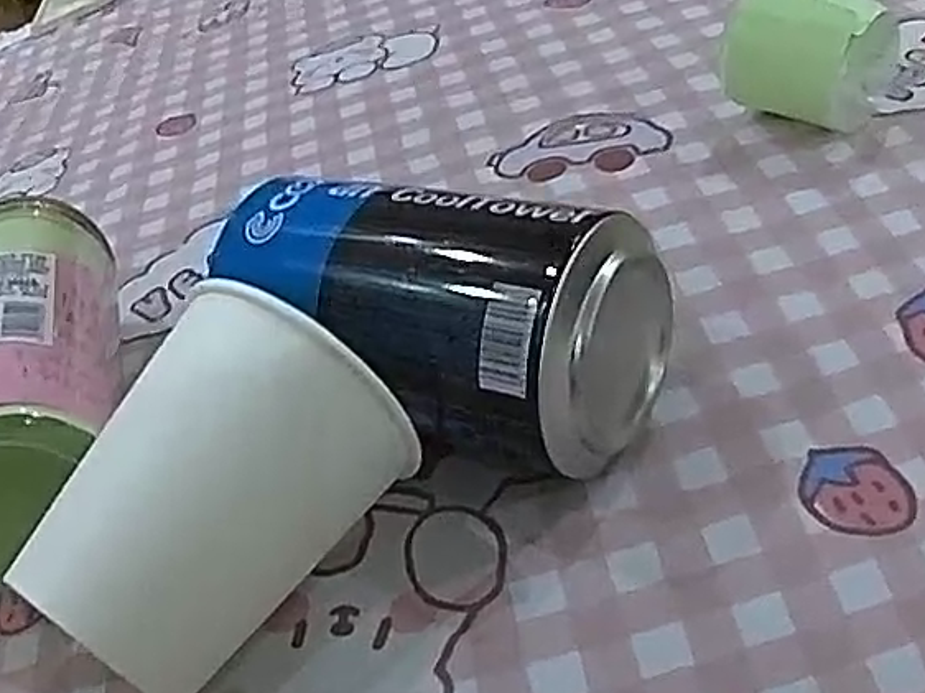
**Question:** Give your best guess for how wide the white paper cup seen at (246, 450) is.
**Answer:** around 5.8 centimetres

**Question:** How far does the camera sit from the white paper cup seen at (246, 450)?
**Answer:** around 22.5 centimetres

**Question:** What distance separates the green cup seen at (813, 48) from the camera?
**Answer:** around 29.7 centimetres

